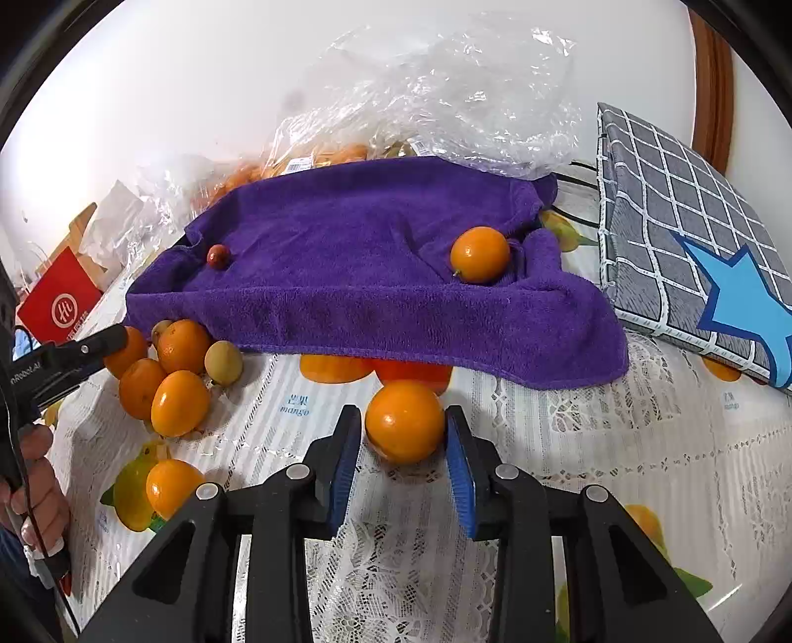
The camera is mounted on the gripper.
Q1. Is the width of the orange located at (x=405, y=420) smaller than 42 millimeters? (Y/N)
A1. Y

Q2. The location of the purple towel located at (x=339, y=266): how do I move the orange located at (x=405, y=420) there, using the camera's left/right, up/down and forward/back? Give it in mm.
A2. 45 millimeters left, 78 millimeters up, 106 millimeters forward

